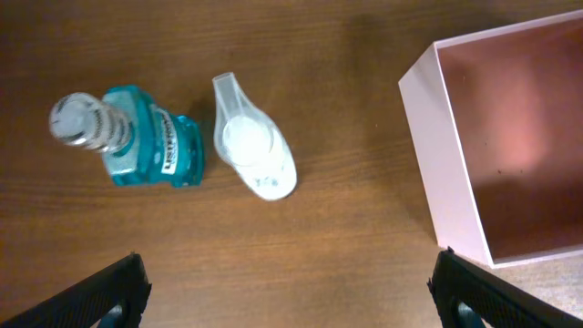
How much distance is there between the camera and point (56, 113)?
171mm

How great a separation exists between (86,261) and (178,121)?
0.682ft

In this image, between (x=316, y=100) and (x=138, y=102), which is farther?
(x=316, y=100)

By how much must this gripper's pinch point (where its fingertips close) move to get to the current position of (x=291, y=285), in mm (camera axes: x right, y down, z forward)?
(-1, 99, 230)

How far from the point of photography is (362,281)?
32.2 centimetres

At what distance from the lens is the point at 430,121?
27.9cm

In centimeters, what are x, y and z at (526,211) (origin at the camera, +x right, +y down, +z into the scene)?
(25.4, 5.1, 31.9)

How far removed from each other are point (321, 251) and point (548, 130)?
0.287 m

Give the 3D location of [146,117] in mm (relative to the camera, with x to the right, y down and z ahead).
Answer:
(-110, -36, 221)

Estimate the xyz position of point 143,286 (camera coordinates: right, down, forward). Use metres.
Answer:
(-0.048, 0.039, 0.094)

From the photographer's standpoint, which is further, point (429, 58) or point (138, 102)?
point (429, 58)

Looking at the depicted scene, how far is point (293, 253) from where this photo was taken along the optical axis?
32.8cm

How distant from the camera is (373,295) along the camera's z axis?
0.320 m

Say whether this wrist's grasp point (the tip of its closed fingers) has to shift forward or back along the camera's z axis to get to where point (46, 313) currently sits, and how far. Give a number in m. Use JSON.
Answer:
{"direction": "back", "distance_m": 0.036}

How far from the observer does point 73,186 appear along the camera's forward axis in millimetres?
348

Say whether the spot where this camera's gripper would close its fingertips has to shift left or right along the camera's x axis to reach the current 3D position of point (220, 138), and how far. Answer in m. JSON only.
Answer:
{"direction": "left", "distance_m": 0.042}

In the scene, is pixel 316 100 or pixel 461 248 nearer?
pixel 461 248

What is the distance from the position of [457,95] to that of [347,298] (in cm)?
26.0

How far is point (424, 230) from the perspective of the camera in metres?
0.323

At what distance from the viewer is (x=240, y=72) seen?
0.351m

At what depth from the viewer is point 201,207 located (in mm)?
338

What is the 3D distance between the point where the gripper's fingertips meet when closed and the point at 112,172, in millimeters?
175

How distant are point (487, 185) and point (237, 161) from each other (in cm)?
29.1

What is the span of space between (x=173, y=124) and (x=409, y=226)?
0.870 feet

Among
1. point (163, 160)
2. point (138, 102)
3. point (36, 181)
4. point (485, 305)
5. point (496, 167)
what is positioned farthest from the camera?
point (36, 181)

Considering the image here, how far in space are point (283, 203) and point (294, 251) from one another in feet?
0.179

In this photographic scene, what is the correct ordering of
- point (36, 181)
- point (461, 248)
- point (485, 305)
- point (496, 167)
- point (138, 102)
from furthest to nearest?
point (36, 181), point (496, 167), point (461, 248), point (138, 102), point (485, 305)
